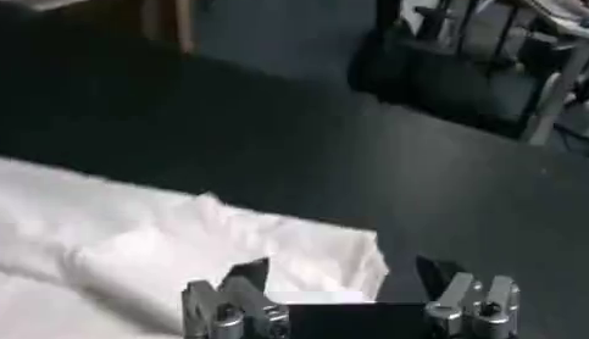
Of the spot at (534,259) and the spot at (96,242), the camera is farther from the spot at (534,259).
Comparing how far the spot at (327,243) and the spot at (464,87) are from the camera, the nearer is the spot at (327,243).
The picture puts the spot at (383,254) at a depth of 35.3 cm.
From the lens, the spot at (249,238) is about 34.9 cm away.
In camera coordinates, the spot at (315,15) has a depth of 381.1 cm.
